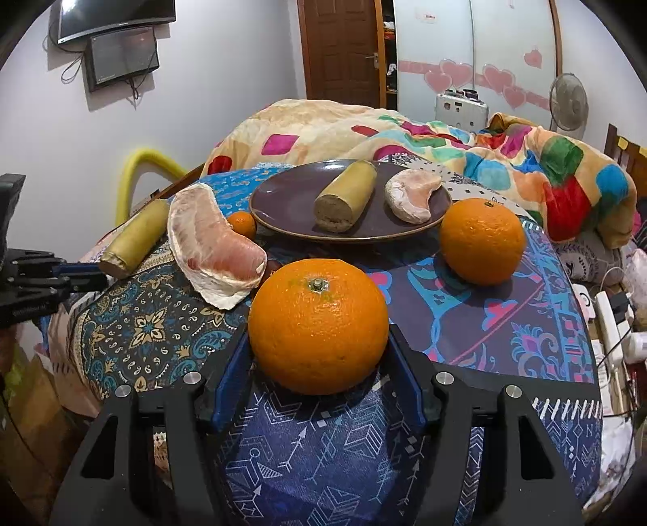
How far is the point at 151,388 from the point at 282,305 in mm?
93

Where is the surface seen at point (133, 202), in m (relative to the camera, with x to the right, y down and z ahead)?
(-0.927, -0.334, 0.994)

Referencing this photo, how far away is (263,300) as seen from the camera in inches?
3.93

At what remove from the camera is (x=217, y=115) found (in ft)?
4.490

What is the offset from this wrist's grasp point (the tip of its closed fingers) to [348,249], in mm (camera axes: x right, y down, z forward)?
(23, -51, 58)

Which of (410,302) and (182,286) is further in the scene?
(182,286)

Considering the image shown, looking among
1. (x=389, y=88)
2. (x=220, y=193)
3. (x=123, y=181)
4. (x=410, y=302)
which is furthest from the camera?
(x=389, y=88)

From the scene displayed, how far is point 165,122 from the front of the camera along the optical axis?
1020 mm

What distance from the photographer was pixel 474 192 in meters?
0.241

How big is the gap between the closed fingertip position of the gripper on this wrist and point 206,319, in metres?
0.073

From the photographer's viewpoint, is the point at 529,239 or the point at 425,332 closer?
the point at 425,332

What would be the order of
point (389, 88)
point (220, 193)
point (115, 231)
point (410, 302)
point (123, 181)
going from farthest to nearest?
point (389, 88) > point (123, 181) > point (115, 231) > point (220, 193) > point (410, 302)

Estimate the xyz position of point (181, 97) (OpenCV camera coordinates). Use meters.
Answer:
(-0.781, -0.994, 1.047)

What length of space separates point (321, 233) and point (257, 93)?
211.8cm

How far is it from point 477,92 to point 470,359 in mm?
2087

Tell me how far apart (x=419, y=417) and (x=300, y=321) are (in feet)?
0.173

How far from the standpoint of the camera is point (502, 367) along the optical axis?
10.2 centimetres

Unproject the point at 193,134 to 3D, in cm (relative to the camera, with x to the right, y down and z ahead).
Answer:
(-75.1, -81.6, 123.8)

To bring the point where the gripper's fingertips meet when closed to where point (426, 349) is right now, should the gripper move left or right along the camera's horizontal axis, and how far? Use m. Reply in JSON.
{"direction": "right", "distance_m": 0.057}

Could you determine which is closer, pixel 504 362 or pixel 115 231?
pixel 504 362

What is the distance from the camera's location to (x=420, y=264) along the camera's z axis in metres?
0.169

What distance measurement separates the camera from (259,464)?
0.078 m

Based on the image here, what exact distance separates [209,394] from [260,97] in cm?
227.0

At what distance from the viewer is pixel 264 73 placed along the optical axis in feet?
5.443

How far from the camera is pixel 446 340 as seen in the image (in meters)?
0.122

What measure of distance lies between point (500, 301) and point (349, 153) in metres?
0.428

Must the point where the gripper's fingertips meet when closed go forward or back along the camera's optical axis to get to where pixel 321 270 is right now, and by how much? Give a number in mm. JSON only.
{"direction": "back", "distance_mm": 24}
